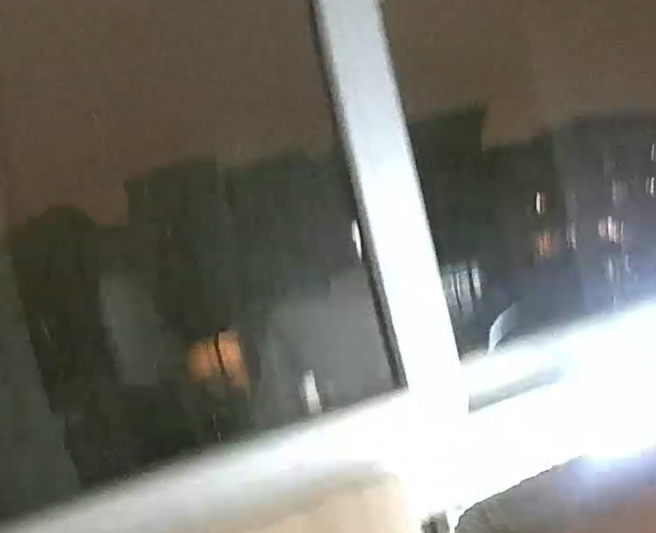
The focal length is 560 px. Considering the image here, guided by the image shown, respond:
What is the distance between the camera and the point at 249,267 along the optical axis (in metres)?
0.526

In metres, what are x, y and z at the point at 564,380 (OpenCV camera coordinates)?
(0.257, 0.119, 0.565)

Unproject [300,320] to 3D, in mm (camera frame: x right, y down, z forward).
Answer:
(-26, 50, 530)

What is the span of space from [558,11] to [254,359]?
1.708 feet

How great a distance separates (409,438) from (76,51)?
20.53 inches

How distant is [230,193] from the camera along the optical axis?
1.719 feet

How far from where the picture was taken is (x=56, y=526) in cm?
45.9

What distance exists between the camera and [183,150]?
51.6cm

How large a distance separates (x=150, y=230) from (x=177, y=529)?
276mm

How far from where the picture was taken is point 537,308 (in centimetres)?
58.7

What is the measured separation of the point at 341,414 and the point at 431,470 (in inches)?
4.32

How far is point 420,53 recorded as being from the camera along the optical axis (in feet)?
1.850

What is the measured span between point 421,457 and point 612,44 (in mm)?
546

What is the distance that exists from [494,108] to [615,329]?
11.43 inches

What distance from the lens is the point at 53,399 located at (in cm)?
49.3

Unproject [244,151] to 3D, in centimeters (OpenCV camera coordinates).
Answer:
(-8.2, -11.0, 52.5)

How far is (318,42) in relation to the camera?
533 millimetres

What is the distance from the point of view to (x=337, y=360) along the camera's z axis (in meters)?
0.532
